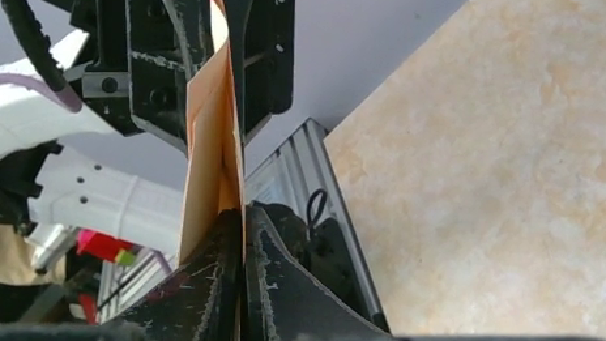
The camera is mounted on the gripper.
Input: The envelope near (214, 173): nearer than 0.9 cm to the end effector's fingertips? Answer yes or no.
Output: no
